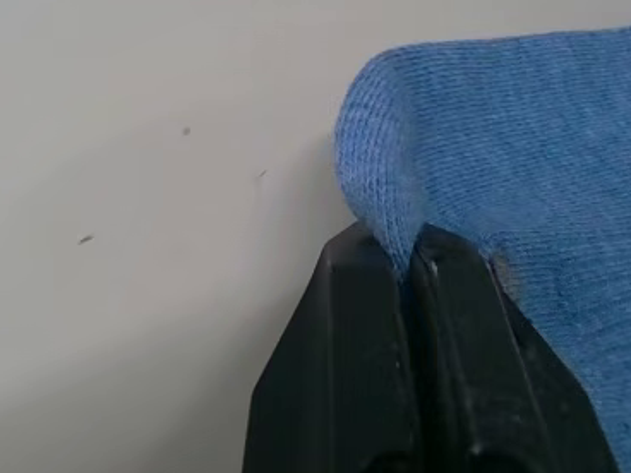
The spot at pixel (309, 299) — depth, in cm? A rough figure will do. Say it as you would aloud. seven centimetres
What's the depth of the spot at pixel (554, 173) in this frame, in cm? A rough figure will do. Say it as you would aloud. eleven centimetres
How far is the spot at pixel (141, 389) from the spot at pixel (576, 288), in cm? A rough figure will do. Say it as you would aloud. seven centimetres
Estimate depth: the spot at pixel (395, 336). [cm] A rough figure will do. Say it as you would aloud. seven centimetres
